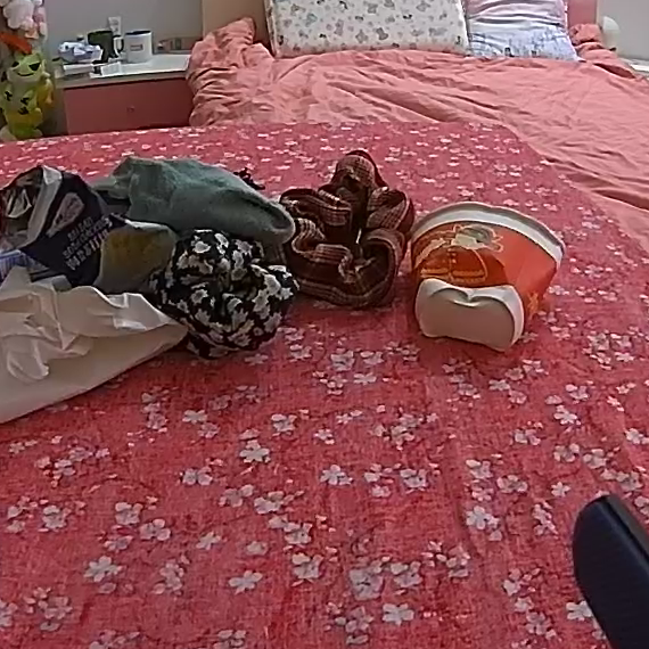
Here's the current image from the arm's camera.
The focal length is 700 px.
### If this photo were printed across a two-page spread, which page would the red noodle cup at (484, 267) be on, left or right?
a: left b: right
b: right

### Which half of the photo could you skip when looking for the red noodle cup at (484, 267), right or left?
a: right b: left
b: left

